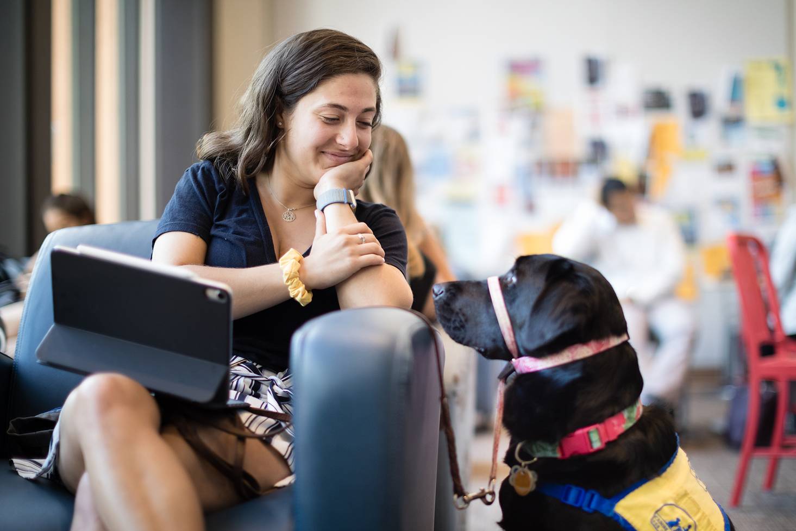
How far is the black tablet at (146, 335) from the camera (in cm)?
96.7
